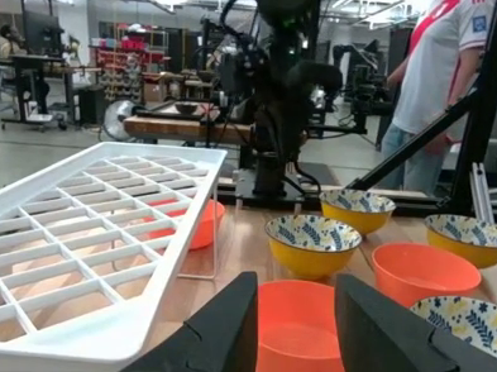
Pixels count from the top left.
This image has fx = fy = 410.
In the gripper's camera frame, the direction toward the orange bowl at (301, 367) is down.
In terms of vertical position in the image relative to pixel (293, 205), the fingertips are further down.
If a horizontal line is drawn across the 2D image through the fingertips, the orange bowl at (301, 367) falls below it.
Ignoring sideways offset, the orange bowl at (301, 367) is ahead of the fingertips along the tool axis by 16 centimeters.
